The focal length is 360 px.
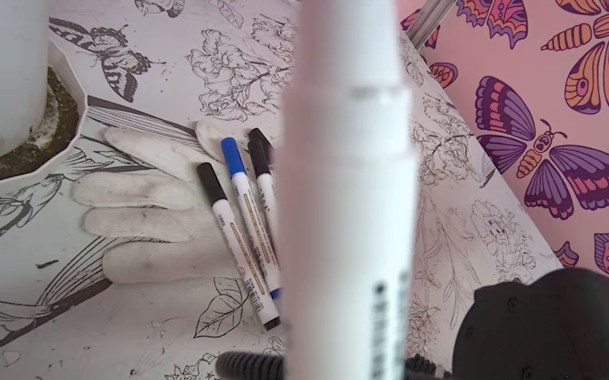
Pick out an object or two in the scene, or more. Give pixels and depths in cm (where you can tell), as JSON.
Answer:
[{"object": "held pen", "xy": [343, 248]}, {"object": "knitted white glove", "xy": [139, 205], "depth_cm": 27.4}]

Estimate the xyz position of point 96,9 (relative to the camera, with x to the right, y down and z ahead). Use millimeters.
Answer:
(-192, -156, 375)

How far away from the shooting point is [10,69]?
0.21 metres

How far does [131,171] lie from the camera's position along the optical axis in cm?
29.3

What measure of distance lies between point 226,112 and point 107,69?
10.3 centimetres

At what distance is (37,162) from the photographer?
0.26 metres

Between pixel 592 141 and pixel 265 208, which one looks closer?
pixel 265 208

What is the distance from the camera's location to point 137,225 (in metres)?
0.26

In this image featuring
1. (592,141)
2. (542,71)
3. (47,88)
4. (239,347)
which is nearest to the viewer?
(239,347)

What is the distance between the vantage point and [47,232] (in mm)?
244

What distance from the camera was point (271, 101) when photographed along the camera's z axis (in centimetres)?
42.8

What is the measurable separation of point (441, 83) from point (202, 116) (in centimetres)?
58.1

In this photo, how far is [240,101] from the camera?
401 mm

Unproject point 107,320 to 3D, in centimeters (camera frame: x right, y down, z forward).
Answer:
(-12.2, 7.8, 22.9)

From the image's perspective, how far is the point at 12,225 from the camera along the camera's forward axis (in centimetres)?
23.8

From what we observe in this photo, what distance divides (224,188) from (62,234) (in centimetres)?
11.5

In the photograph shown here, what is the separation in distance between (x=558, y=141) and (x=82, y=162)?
689mm

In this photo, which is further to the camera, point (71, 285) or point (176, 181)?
point (176, 181)
